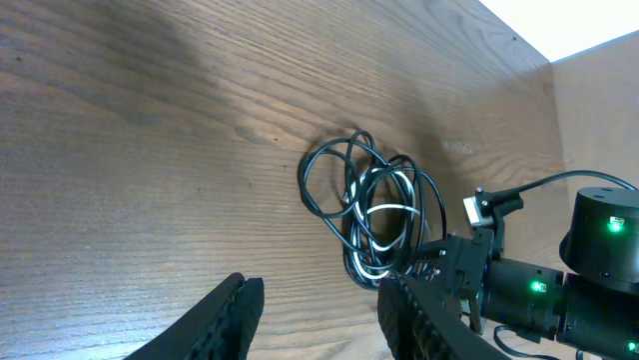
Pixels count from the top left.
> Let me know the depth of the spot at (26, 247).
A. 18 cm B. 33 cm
A. 18 cm
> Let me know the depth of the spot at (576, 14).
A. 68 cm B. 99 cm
A. 68 cm
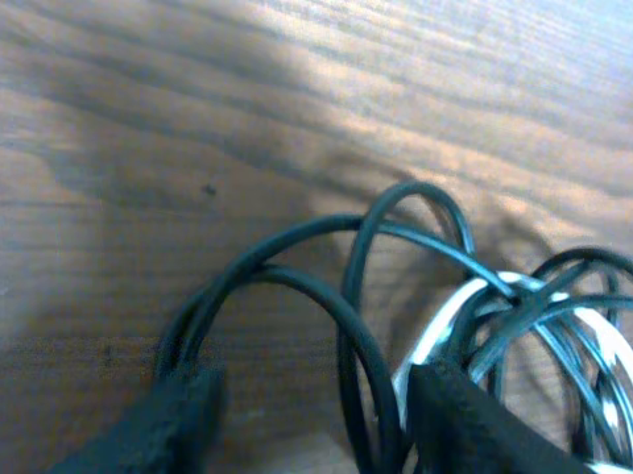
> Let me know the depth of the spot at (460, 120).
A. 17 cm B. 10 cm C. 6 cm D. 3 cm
A. 17 cm
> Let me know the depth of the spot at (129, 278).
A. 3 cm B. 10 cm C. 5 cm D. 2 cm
B. 10 cm
